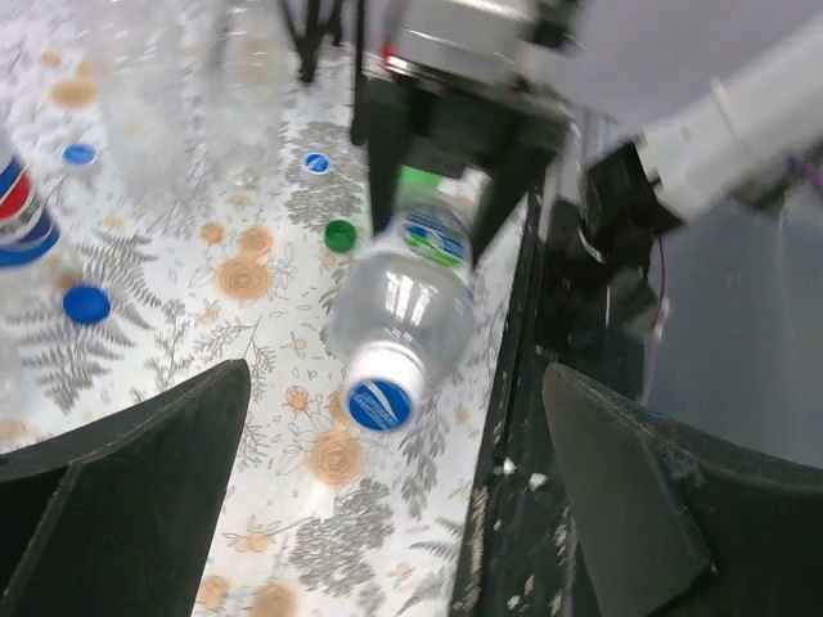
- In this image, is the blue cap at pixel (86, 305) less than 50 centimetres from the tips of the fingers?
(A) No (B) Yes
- (B)
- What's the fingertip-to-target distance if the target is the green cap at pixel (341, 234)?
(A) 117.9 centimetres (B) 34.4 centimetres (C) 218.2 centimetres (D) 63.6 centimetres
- (B)
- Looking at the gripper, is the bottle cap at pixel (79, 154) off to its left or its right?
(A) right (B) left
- (B)
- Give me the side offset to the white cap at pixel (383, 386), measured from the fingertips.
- left by 0.5 centimetres
